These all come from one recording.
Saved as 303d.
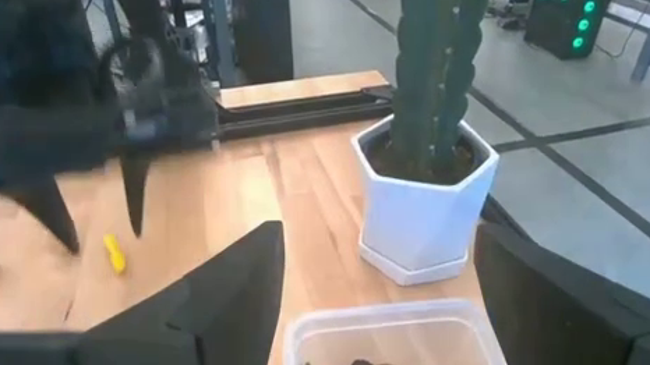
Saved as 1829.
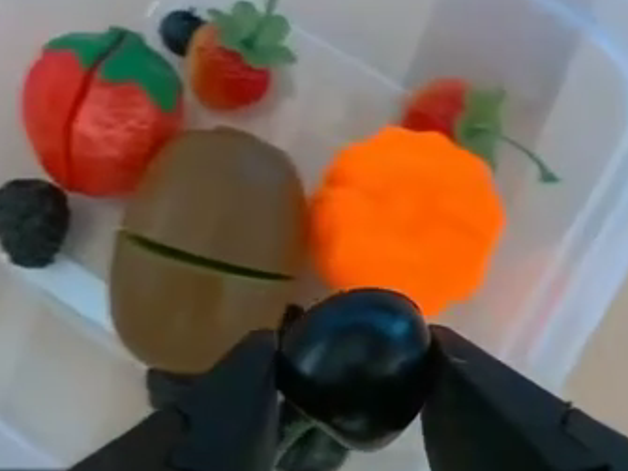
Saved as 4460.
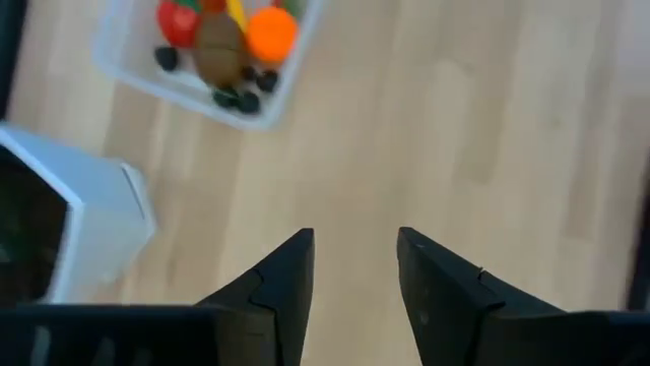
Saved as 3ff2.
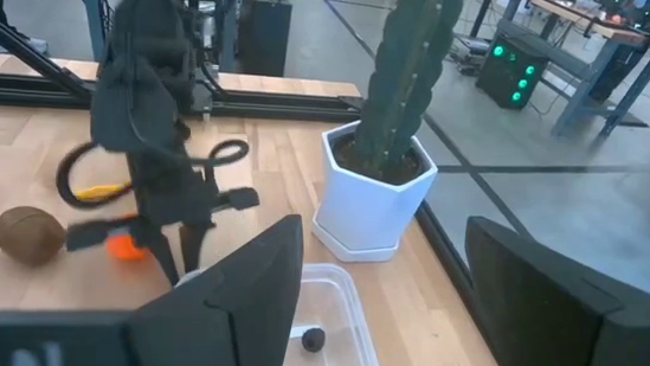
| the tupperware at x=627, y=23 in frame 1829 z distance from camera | 22.5 centimetres. |
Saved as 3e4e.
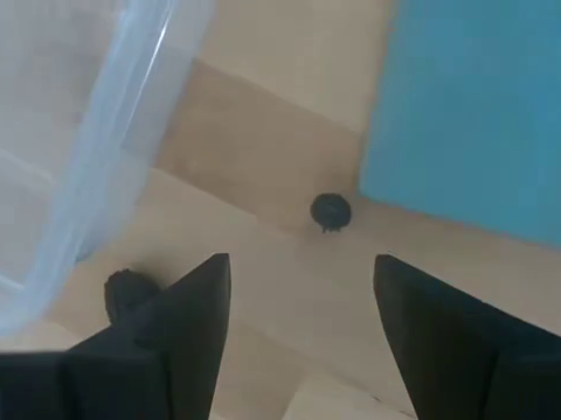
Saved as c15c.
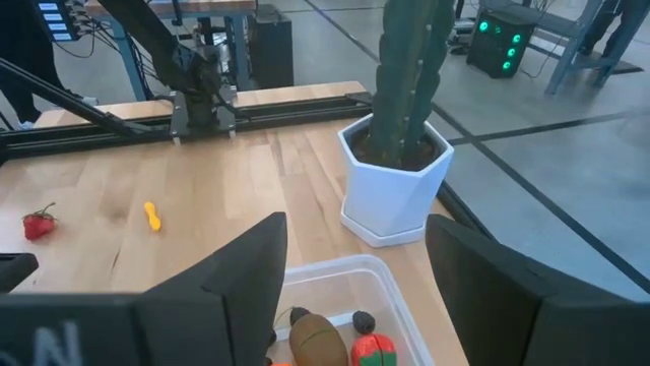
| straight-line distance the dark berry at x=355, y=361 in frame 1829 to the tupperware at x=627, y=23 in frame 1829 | 19.8 centimetres. |
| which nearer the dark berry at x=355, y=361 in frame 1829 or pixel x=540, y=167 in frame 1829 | The dark berry at x=355, y=361 in frame 1829. |
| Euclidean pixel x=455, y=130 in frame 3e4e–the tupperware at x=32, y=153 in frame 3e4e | 17.6 centimetres. |
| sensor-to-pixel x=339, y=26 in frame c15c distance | 429.4 centimetres. |
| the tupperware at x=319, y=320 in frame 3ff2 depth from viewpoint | 41.4 centimetres. |
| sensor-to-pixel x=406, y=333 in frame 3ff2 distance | 42.5 centimetres. |
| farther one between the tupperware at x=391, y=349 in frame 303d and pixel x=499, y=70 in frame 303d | Pixel x=499, y=70 in frame 303d. |
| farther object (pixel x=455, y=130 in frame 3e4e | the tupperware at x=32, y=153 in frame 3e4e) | The tupperware at x=32, y=153 in frame 3e4e. |
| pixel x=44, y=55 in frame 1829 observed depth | 18.1 centimetres. |
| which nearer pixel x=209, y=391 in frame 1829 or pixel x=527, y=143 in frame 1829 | Pixel x=209, y=391 in frame 1829. |
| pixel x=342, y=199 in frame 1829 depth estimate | 16.8 centimetres. |
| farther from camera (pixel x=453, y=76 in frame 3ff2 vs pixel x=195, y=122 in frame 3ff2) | Pixel x=453, y=76 in frame 3ff2. |
